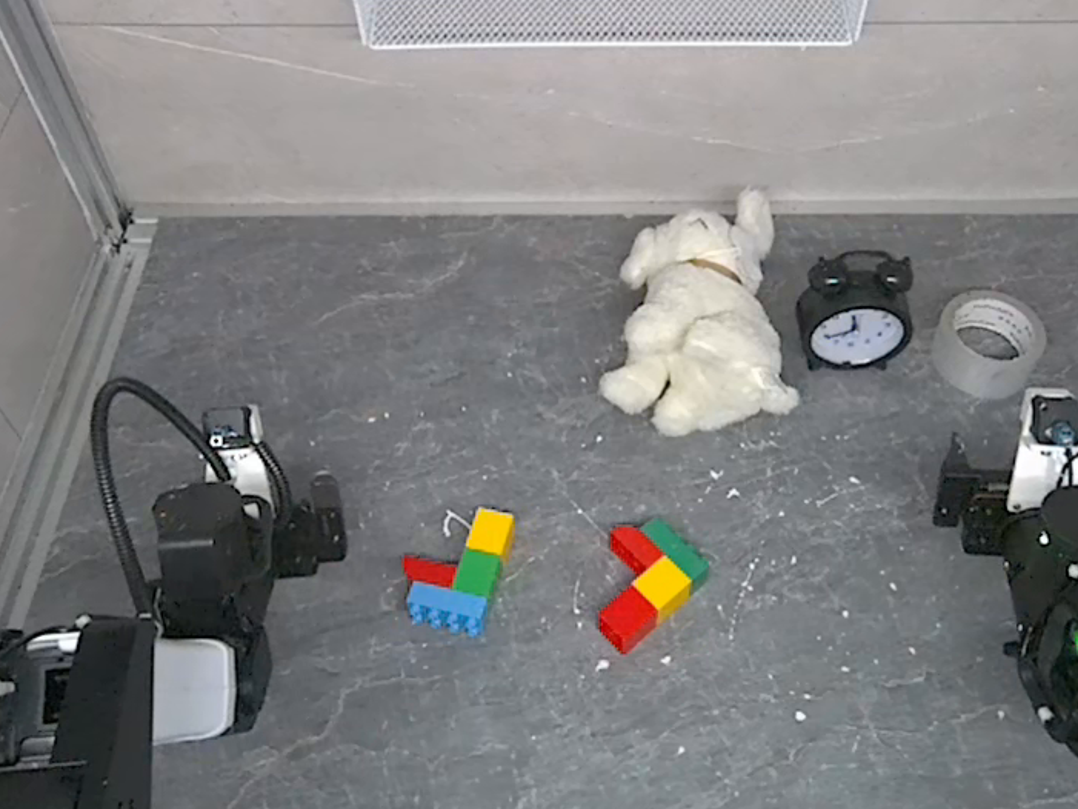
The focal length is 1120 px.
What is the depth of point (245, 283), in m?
1.171
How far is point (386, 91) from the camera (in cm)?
115.8
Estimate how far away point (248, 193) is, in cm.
126.0
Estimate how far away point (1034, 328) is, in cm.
108.2
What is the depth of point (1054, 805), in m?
0.840
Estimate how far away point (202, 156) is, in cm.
121.3
